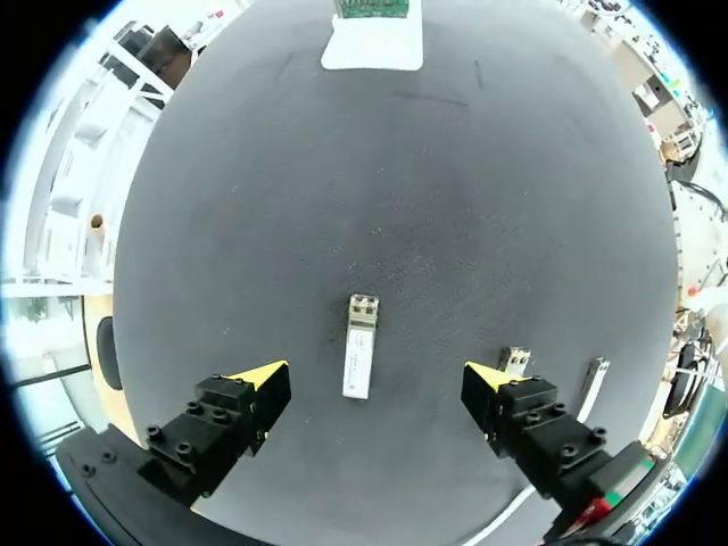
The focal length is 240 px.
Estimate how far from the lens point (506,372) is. I'd say 11.4 cm.
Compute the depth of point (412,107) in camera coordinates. Point (412,107) sits about 13.0 cm away.
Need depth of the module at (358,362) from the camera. 12.2 cm.
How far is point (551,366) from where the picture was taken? Maybe 12.1 cm.
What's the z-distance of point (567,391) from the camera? Estimated at 11.9 cm.
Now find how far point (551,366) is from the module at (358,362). Just about 12.8 cm.
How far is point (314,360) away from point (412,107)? The distance is about 17.3 cm.
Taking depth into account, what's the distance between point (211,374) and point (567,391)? They're about 26.0 cm apart.
